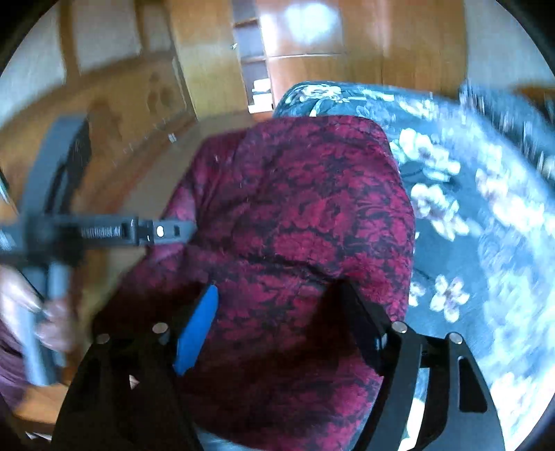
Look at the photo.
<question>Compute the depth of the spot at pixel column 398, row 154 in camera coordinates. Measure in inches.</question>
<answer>12.9</answer>
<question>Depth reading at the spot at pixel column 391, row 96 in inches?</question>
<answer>25.3</answer>
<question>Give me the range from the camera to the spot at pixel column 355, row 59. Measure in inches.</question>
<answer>52.8</answer>
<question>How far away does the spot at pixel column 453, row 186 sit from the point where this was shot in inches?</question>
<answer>10.2</answer>
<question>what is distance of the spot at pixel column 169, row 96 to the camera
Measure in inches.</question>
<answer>72.0</answer>
